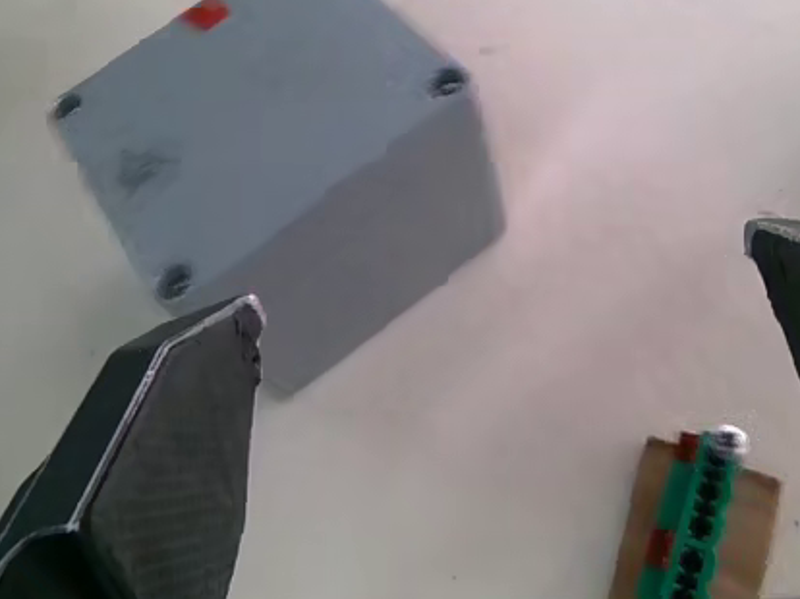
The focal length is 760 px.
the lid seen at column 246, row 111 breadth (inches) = 3
